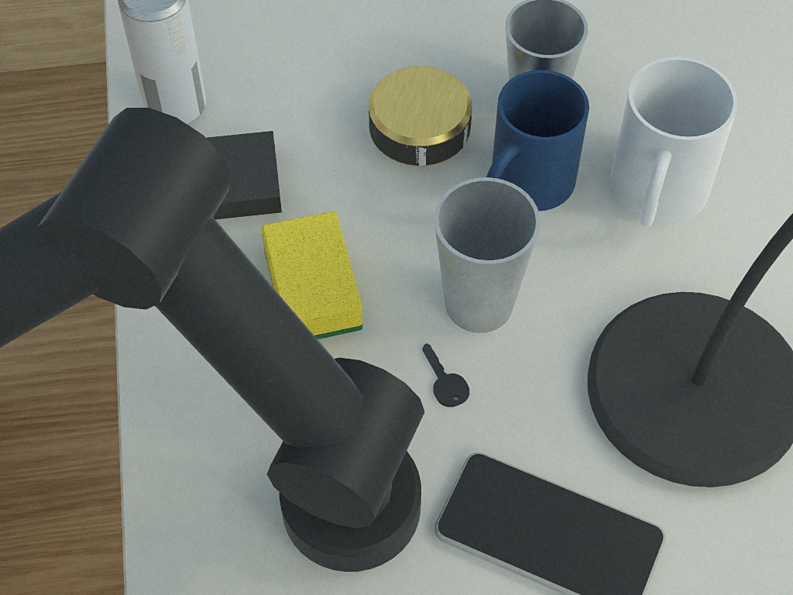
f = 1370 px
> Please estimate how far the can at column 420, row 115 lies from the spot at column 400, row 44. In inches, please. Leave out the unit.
4.6
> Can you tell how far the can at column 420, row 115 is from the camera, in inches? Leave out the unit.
43.7
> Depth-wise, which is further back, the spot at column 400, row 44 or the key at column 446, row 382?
spot at column 400, row 44
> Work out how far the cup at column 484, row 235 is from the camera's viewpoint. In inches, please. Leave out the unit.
40.4
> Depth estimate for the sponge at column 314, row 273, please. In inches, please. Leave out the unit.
40.6
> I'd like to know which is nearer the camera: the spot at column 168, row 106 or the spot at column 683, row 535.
spot at column 683, row 535
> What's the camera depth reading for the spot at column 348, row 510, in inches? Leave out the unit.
33.8
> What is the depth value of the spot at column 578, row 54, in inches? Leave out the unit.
43.1
